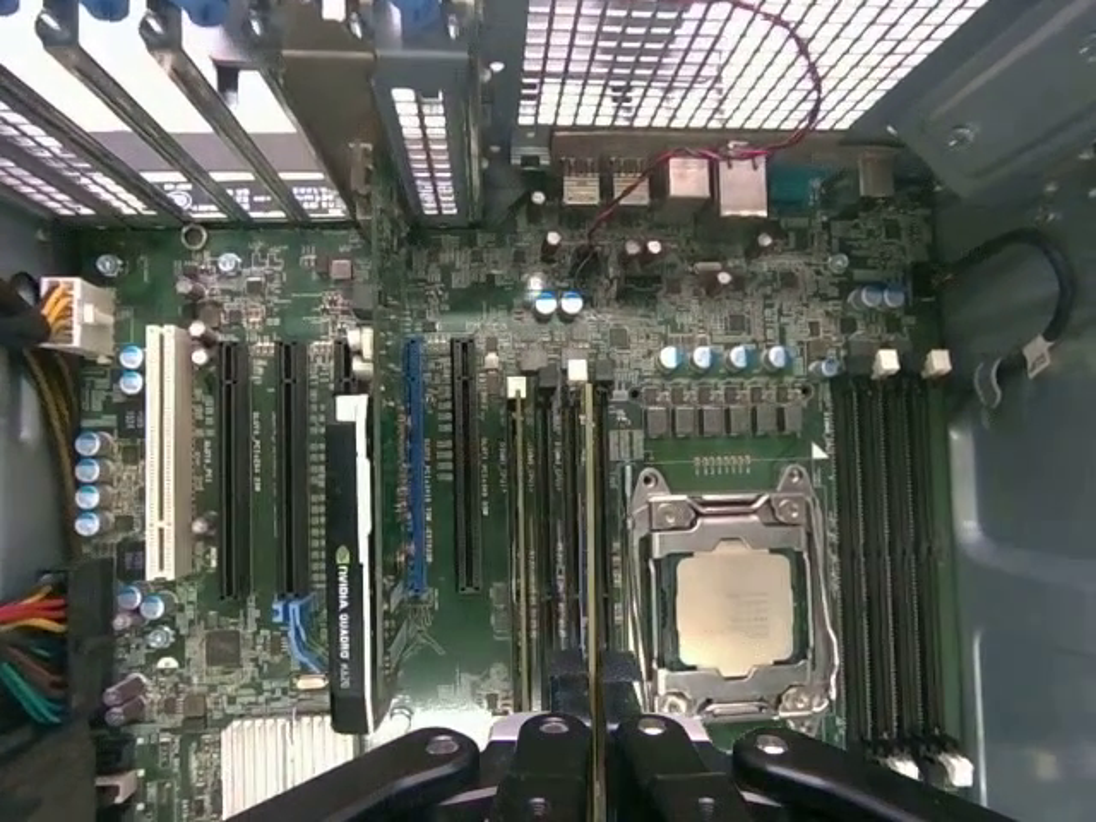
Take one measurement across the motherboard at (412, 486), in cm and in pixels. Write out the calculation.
True size ≈ 31.3 cm
Opposite edges: (80, 516), (939, 440)
Size in pixels = √((939 − 80)² + (516 − 440)²) = 862 px
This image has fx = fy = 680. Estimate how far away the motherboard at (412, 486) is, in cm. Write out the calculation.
Depth = focal length × true size / size in pixels = 680 × 31.3 / 862 = 24.7 cm
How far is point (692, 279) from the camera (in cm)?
25.7
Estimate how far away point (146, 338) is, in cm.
23.8
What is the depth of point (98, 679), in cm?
22.1
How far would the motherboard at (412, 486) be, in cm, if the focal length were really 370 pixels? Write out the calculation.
Depth = focal length × true size / size in pixels = 370 × 31.3 / 862 = 13.4 cm
